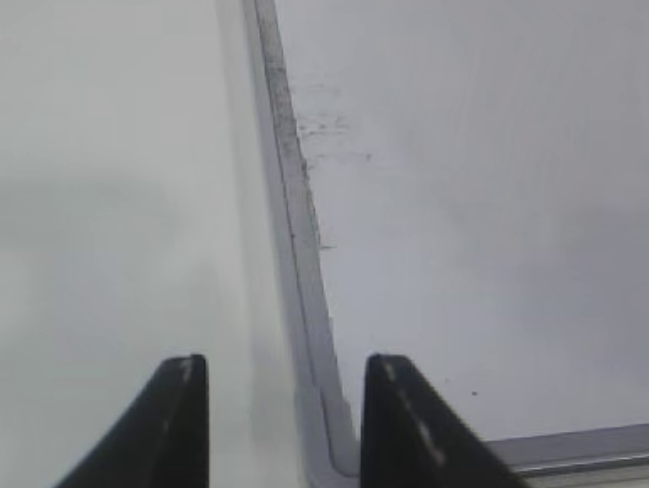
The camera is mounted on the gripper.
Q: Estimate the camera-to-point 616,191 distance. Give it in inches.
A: 15.5 inches.
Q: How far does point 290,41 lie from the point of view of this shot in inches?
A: Point 290,41 sits about 17.5 inches away.
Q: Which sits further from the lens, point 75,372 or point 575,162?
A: Point 575,162 is further away.
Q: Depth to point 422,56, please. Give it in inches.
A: I'd say 17.3 inches.
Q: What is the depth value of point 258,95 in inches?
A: About 16.8 inches.
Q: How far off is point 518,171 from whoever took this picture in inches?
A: It's 15.6 inches away.
